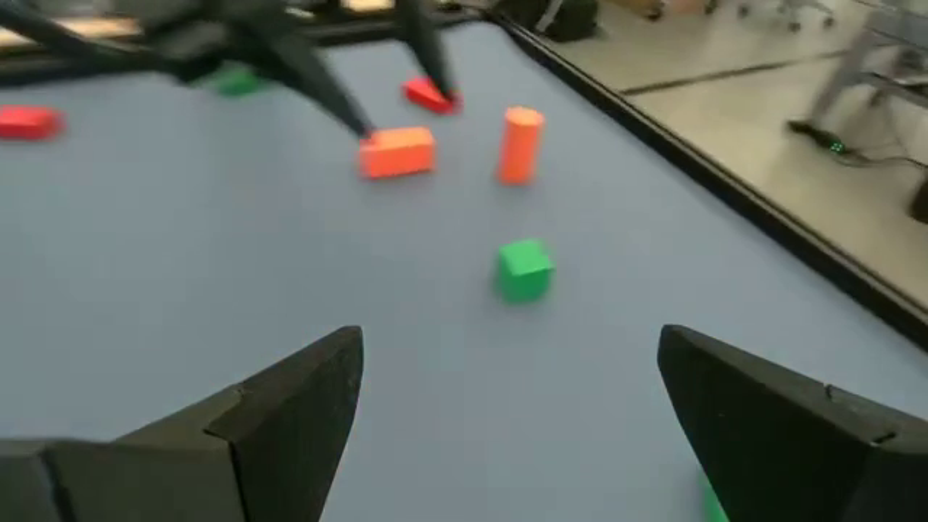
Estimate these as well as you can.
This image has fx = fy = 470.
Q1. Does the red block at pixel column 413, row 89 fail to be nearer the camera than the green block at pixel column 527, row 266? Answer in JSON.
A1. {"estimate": "yes"}

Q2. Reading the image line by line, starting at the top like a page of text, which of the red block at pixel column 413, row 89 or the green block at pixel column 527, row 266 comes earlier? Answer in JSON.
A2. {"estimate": "the red block"}

